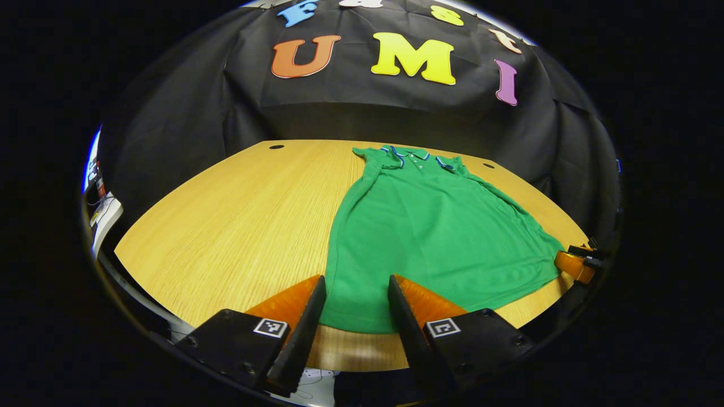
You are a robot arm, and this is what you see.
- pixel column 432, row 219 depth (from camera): 24 centimeters
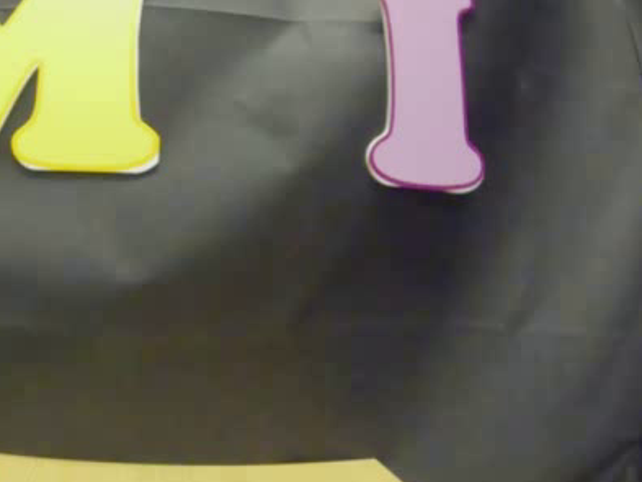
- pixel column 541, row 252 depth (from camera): 63 centimeters
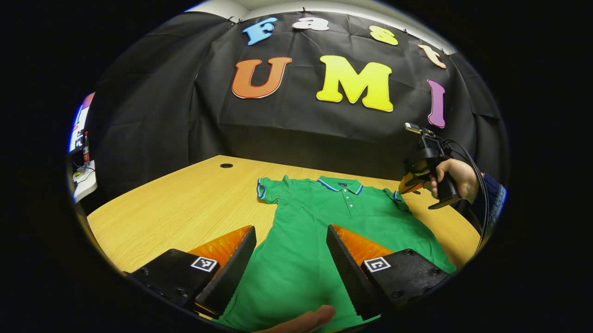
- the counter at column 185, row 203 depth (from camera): 26 centimeters
